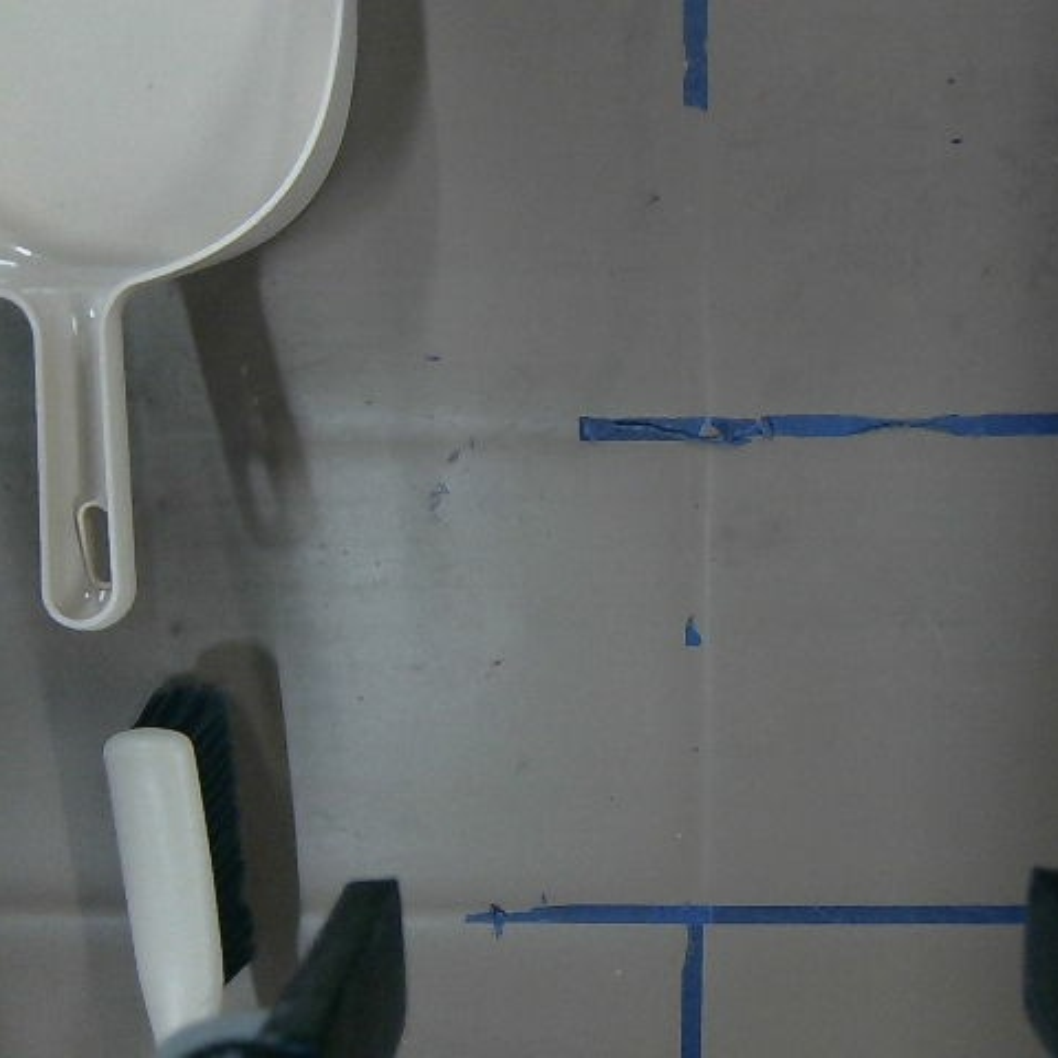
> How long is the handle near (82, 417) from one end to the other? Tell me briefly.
It measures roughly 5.0 inches.
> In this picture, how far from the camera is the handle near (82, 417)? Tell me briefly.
Approximately 15.0 inches.
